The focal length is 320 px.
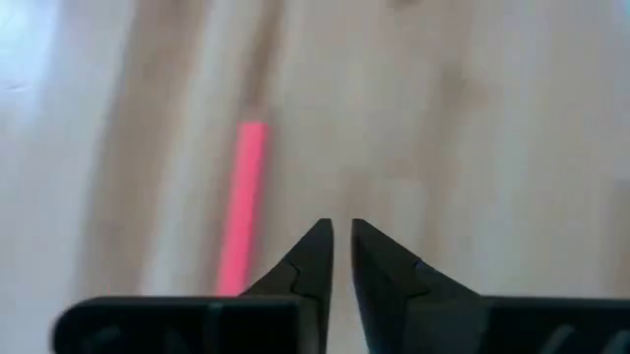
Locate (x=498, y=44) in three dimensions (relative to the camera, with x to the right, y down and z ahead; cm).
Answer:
(9.6, -7.1, 16.6)

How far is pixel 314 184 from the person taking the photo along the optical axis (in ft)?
0.541

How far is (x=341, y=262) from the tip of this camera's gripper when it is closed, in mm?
56

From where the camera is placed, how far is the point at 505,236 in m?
0.157

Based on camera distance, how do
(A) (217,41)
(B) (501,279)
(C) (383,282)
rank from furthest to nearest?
1. (A) (217,41)
2. (B) (501,279)
3. (C) (383,282)

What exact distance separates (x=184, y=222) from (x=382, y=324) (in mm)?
128

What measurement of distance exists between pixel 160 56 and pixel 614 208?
0.819 ft

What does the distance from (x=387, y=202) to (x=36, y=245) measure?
18.9 cm

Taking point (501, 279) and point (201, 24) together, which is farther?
point (201, 24)

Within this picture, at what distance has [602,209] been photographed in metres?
0.155

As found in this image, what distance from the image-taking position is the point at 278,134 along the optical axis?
16.9 cm

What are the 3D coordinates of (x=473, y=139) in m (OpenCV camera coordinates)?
(0.080, -0.021, 0.163)

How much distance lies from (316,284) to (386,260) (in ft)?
0.065

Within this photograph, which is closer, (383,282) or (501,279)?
(383,282)

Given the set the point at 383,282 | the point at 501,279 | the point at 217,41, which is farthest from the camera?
the point at 217,41

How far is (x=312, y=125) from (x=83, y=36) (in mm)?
144

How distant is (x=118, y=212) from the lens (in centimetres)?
17.0

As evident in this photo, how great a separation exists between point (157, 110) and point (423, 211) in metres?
0.153

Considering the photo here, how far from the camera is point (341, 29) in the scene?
17.3 cm

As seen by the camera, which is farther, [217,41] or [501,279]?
[217,41]

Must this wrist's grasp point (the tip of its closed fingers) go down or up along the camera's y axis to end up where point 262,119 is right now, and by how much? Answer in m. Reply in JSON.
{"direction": "up", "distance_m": 0.051}

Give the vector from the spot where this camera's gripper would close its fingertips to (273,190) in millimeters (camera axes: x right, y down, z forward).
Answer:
(-33, -14, 56)

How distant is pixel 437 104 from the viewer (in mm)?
165

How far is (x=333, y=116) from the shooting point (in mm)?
168

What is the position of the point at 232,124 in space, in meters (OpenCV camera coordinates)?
(-0.045, -0.030, 0.171)

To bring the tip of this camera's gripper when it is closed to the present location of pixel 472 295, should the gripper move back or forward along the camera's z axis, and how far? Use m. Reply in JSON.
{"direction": "back", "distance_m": 0.050}

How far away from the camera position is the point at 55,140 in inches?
6.95
